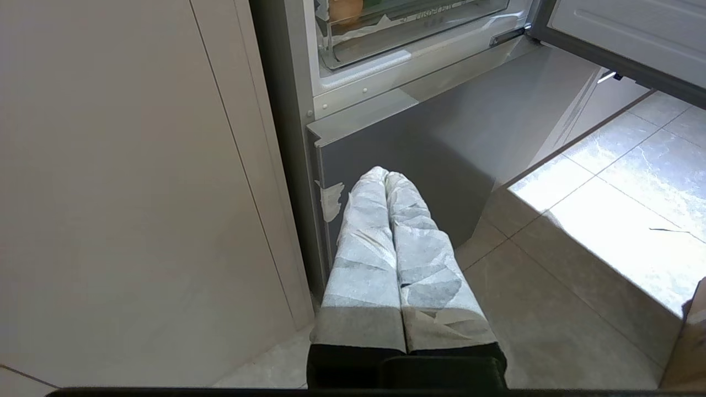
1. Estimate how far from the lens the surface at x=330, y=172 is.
About 0.614 m.
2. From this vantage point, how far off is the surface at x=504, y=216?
About 1.465 m.
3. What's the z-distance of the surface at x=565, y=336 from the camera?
About 1.145 m.
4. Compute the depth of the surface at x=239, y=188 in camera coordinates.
About 0.632 m.
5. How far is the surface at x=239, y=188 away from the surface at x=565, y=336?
About 1.118 m.
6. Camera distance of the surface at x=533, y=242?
About 1.382 m.
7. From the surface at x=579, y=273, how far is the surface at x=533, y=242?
About 0.185 m.
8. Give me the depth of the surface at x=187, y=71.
About 0.455 m.
